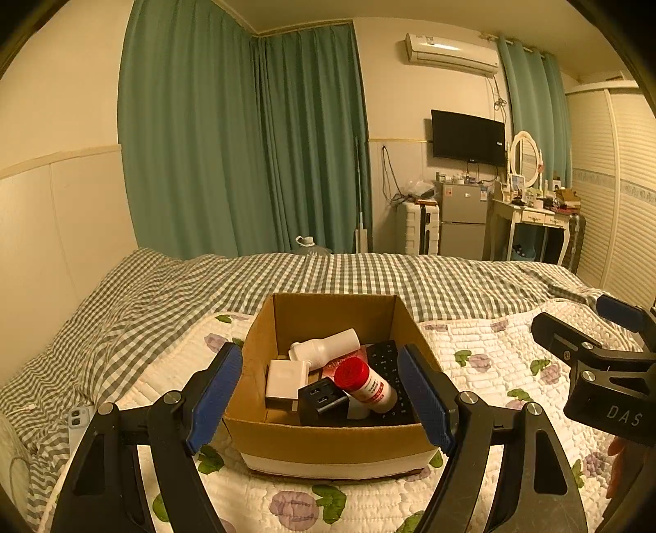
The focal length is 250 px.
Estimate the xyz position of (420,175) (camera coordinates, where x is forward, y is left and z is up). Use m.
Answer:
(1.905, -0.874, 0.895)

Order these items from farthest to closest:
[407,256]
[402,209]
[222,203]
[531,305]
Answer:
[402,209], [222,203], [407,256], [531,305]

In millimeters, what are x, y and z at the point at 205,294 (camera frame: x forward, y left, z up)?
(485, 234, -30)

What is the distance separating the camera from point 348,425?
10.04 inches

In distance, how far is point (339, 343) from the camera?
0.345 meters

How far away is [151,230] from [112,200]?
0.291 m

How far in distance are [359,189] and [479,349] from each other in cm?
201.3

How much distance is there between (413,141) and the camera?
1.803 meters

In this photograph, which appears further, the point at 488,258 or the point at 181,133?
the point at 488,258

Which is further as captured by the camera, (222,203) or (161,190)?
(222,203)

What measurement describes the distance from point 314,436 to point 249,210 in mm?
1858

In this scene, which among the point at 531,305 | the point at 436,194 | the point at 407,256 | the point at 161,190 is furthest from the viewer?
the point at 436,194

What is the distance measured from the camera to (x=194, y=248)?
4.117 feet

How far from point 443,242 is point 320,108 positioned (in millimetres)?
1535

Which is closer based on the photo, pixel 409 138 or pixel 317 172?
pixel 409 138

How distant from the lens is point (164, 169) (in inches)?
37.41

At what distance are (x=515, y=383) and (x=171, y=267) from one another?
2.968ft

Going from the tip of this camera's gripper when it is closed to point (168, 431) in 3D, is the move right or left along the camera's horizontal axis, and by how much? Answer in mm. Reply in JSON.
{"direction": "left", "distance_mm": 46}

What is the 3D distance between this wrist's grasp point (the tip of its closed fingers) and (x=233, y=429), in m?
0.103

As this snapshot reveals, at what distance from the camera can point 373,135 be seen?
1875 millimetres

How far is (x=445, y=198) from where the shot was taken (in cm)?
161.2

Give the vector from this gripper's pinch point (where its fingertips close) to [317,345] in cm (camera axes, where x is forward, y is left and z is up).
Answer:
(20.6, 0.1, -5.4)

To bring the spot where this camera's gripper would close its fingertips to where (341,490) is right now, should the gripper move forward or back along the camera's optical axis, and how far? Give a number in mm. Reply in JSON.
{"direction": "forward", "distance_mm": 43}

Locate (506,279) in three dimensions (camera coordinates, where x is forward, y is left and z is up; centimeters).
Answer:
(50.6, -47.0, 0.3)

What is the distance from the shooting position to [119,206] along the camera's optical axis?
0.681 meters

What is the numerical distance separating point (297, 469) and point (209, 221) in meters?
1.398

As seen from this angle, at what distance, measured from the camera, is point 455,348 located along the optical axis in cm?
36.4
